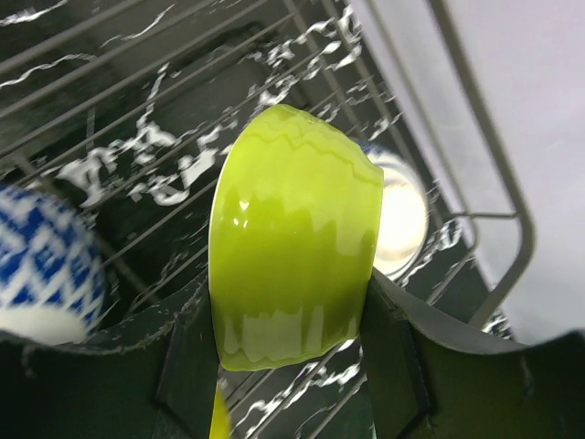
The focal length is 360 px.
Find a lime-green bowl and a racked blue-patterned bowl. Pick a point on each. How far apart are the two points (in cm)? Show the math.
Lime-green bowl: pixel (297, 201), depth ≈ 10.6 cm
Racked blue-patterned bowl: pixel (51, 273), depth ≈ 13.5 cm
Gap across the image ≈ 9.7 cm
Depth gap = 13.5 − 10.6 = 2.9 cm
Distance = √(gap across the image² + depth gap²) = √(9.7² + 2.9²) = 10.1 cm
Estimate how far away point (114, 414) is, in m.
0.059
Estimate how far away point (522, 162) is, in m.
0.272
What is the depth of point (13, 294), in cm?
12.1
